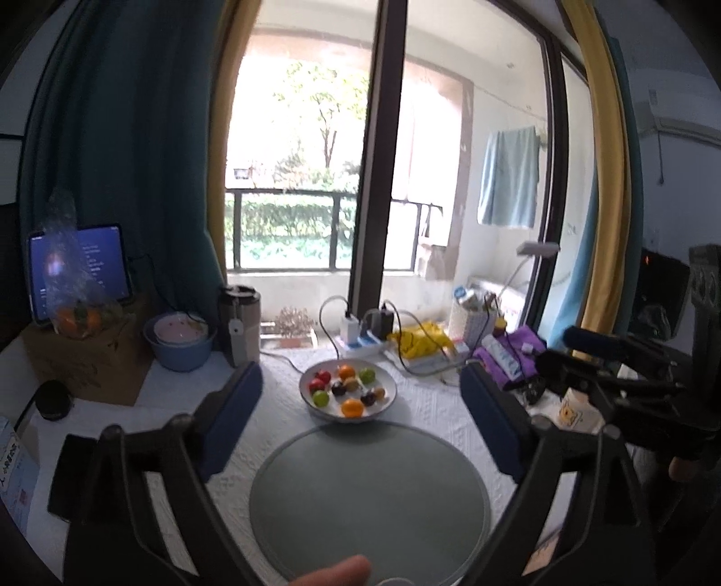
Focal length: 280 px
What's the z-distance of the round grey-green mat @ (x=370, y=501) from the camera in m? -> 0.28
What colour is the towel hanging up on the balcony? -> The towel is light blue.
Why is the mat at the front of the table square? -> It's round, not square.
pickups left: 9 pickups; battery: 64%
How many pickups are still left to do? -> There are 9 pickups left.
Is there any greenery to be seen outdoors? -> Yes, there are trees and bushes outside.
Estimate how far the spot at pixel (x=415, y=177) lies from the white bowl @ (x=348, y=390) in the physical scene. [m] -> 1.91
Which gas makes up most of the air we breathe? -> Nitrogen
